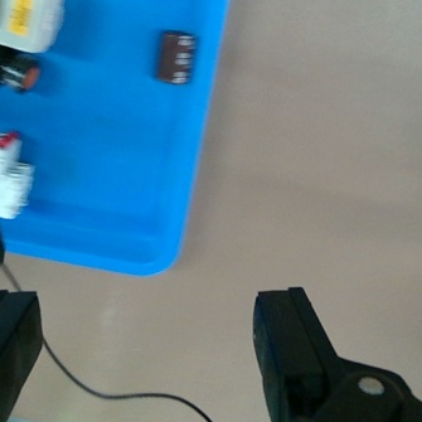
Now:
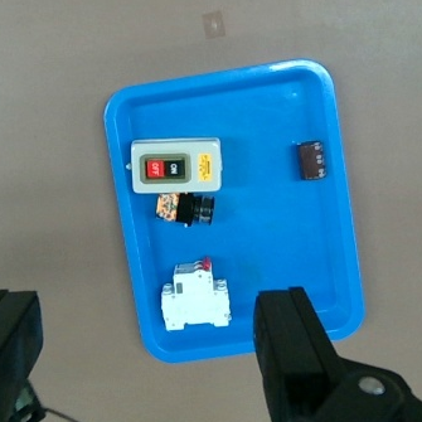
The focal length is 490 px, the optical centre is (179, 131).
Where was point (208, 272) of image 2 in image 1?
[3, 151]
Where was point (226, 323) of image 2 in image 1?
[9, 215]
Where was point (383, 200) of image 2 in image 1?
[250, 138]
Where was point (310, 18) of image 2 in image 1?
out of view
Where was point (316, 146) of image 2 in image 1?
[184, 41]
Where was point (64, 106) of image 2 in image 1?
out of view
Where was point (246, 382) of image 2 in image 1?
[26, 280]
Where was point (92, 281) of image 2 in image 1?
out of view
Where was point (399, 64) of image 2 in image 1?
out of view
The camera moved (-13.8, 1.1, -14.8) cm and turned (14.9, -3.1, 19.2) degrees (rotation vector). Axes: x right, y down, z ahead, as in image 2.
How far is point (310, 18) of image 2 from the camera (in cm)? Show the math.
In image 1: out of view, so can't triangulate
Depth ≈ 57.2 cm
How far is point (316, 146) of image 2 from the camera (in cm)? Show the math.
In image 1: (184, 41)
Lens distortion: small
Without the rotation = (184, 41) rotated by (-14.9, 3.1, -19.2) degrees = (202, 166)
Parallax in x = 202 - 316 = -114 px
Pixels from centre = 202 - 179 = 23 px
Depth = (focal length * move right - pixels from centre * move ahead) / parallax = (490 * (-13.8) - 23 * (-14.8)) / (-114) = (-6762 - (-340.4)) / (-114) = -6421.6 / (-114) = 56.3 cm
